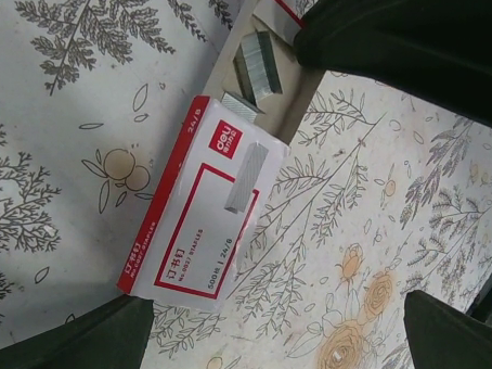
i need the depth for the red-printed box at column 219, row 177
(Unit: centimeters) 14
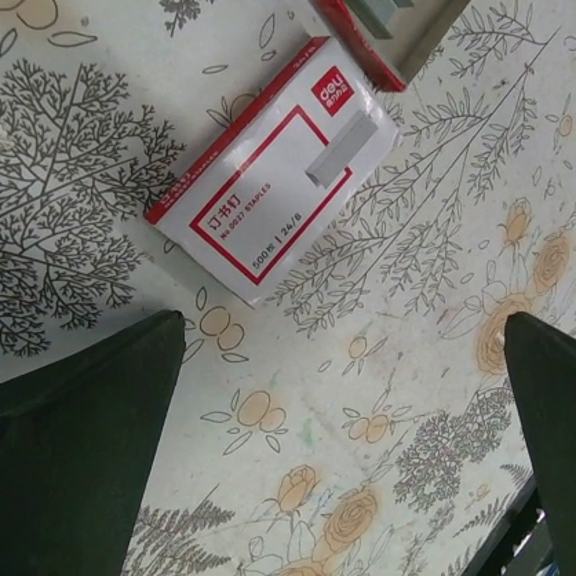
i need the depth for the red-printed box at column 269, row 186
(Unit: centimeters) 14
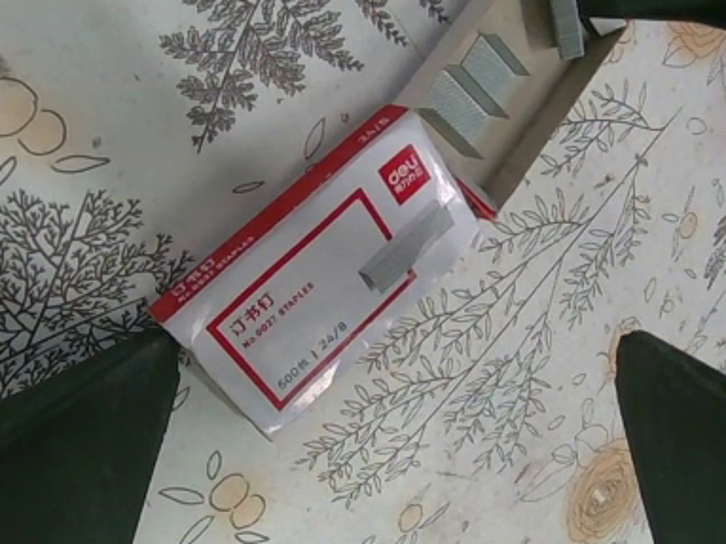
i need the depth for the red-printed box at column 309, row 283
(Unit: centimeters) 15
